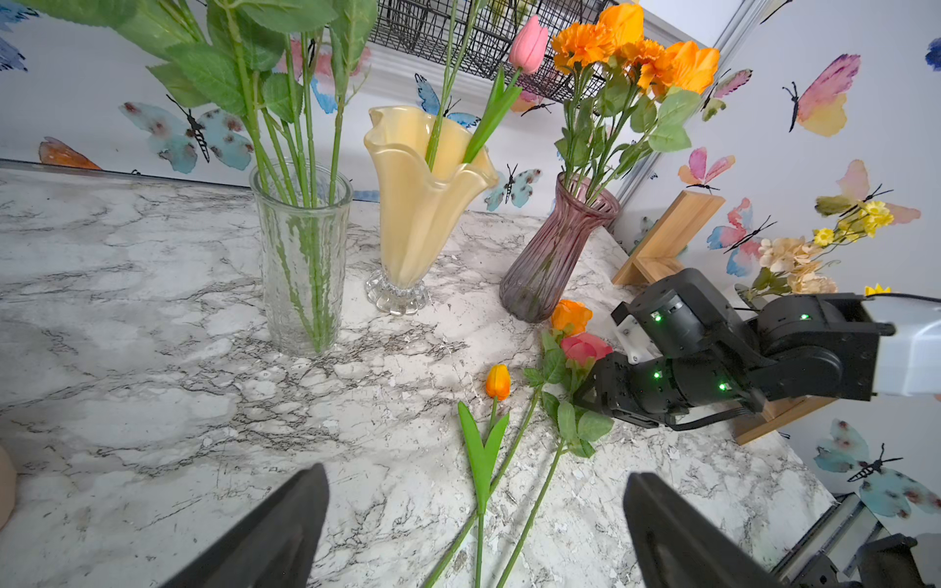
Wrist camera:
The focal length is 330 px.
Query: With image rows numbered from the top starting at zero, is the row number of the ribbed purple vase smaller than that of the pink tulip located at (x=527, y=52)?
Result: no
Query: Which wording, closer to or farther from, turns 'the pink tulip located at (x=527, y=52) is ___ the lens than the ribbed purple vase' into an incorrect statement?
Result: farther from
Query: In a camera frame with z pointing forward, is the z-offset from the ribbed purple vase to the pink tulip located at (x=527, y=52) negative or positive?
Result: negative
